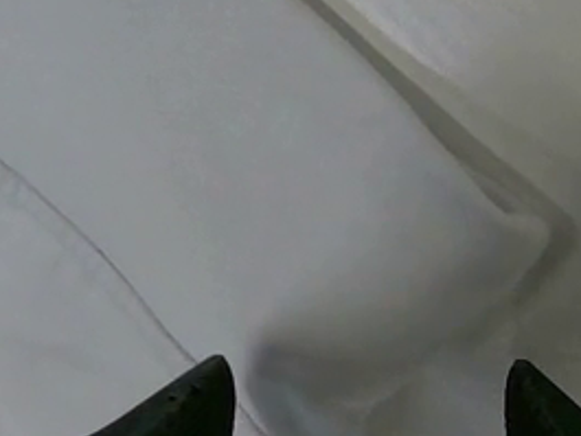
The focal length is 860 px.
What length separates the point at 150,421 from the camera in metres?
0.112

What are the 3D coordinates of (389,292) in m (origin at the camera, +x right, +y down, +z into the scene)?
(0.018, 0.014, 0.156)

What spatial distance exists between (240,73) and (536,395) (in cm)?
7.4

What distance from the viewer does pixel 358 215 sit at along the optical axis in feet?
0.499

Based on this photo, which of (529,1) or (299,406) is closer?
(529,1)

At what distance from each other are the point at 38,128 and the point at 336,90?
66 millimetres

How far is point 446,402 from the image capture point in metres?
0.161

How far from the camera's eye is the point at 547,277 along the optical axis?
14.0 centimetres

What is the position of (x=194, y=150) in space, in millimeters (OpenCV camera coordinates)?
(-17, -12, 163)

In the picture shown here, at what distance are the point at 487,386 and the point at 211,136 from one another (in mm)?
68

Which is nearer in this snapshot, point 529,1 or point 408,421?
point 529,1

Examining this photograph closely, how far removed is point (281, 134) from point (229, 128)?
0.011 m

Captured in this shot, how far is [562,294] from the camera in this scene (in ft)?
0.459

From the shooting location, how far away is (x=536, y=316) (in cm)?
14.4

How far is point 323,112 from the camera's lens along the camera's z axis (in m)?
0.147

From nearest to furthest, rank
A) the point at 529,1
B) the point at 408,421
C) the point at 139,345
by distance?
the point at 529,1
the point at 408,421
the point at 139,345

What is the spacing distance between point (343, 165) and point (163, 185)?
0.128 feet

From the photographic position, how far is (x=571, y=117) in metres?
0.127

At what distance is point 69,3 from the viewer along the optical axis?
16.1 centimetres

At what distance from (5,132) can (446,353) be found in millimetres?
99

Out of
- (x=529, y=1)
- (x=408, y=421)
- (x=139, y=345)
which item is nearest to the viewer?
(x=529, y=1)

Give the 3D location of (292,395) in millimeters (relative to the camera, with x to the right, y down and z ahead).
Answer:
(1, 37, 178)
